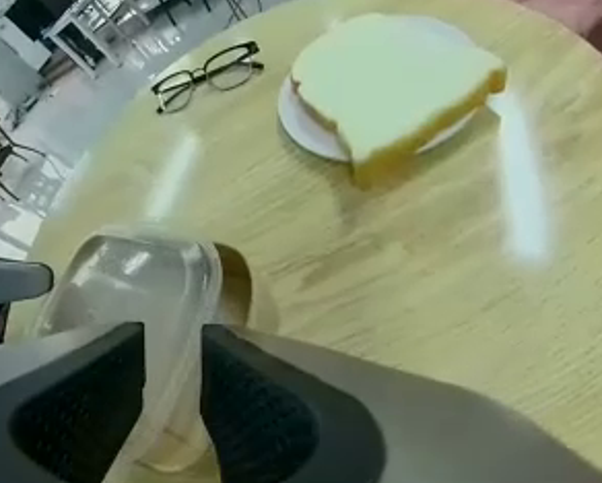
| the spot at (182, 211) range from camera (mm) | 251 |
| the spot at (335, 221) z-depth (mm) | 202 |
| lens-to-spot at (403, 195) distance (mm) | 192 |
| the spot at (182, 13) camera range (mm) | 2367 |
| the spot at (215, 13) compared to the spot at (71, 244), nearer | spot at (71, 244) |
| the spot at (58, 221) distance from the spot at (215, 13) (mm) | 2511 |
